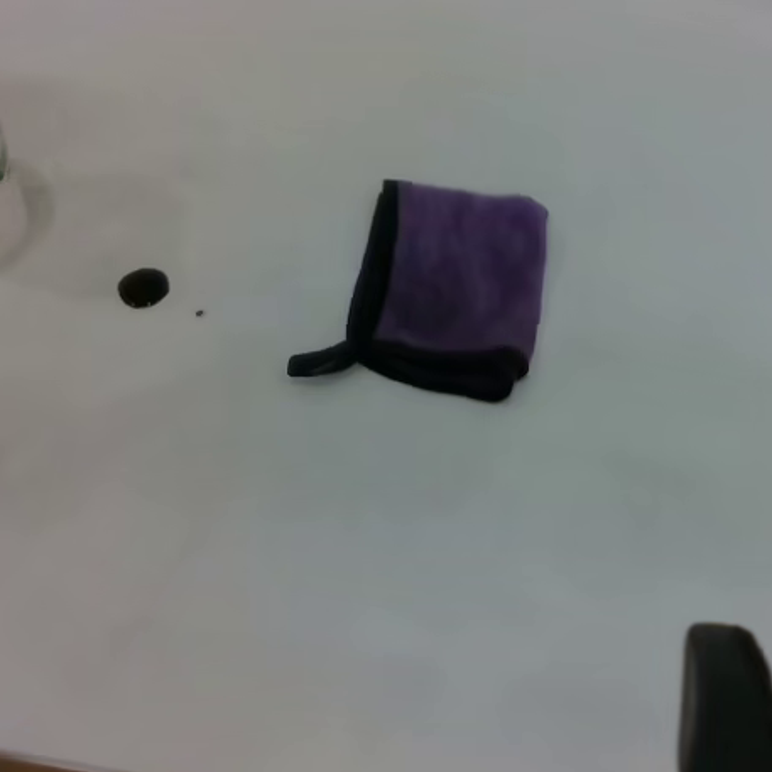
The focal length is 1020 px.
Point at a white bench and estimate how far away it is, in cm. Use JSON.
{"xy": [739, 338], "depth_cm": 59.5}
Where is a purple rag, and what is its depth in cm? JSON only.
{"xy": [451, 288], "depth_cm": 58.1}
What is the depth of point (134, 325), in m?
0.57
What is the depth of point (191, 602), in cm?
49.8
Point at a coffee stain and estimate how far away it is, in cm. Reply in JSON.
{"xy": [142, 288], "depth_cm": 58.1}
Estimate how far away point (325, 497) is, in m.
0.53
